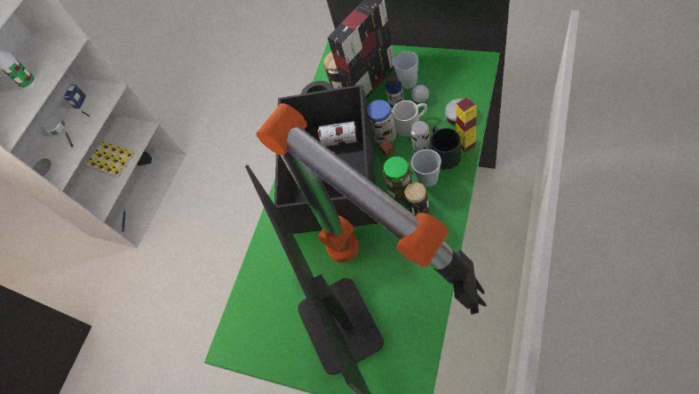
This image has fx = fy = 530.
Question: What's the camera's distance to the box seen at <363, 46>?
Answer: 1.60 m

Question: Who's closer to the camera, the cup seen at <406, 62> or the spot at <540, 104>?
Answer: the cup seen at <406, 62>

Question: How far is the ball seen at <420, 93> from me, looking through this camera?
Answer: 1.67 m

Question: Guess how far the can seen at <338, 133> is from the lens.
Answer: 1.64 m

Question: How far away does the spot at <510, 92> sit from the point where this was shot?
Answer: 2.76 m

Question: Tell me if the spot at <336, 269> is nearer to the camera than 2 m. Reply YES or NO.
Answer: YES

